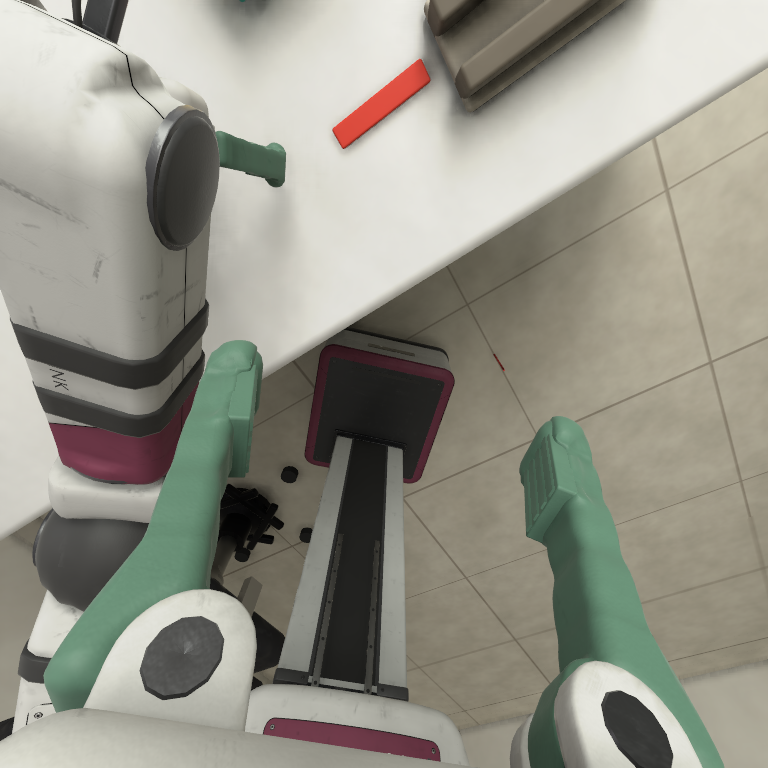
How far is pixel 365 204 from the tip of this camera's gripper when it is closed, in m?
0.278

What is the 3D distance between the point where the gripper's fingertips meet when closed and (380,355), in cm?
86.1

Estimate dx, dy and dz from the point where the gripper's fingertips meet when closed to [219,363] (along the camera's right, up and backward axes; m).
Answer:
(-0.056, 0.017, 0.024)

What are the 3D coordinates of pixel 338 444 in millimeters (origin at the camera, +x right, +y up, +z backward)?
(-131, -175, -1042)

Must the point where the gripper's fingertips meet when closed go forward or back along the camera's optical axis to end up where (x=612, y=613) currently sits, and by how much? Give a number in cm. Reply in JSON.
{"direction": "back", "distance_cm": 6.4}

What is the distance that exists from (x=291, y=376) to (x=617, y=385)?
45.00 inches

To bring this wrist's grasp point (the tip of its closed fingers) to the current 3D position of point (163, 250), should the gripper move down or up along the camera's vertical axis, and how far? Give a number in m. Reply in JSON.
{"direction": "up", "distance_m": 0.054}

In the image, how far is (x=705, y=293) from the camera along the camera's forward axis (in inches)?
43.55

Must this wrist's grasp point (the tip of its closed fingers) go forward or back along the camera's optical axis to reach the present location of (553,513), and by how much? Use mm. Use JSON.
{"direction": "back", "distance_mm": 31}

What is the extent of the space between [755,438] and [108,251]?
75.61 inches

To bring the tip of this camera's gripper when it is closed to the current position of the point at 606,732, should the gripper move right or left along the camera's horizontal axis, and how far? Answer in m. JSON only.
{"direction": "right", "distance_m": 0.025}

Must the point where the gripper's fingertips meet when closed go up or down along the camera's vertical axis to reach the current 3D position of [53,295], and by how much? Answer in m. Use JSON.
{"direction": "up", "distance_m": 0.040}

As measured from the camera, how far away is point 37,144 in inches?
3.55

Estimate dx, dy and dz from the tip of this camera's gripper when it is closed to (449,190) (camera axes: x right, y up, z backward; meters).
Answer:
(0.055, 0.191, -0.202)

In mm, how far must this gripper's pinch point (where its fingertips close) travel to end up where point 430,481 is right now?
1414

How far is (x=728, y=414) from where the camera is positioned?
129.4 cm

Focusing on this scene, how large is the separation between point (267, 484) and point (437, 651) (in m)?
1.451

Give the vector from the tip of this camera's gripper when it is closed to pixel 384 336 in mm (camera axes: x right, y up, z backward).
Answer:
(-4, 158, -987)

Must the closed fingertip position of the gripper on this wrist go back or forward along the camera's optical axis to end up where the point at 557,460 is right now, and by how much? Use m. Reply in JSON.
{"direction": "back", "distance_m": 0.023}

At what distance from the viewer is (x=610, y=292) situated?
1.114 metres
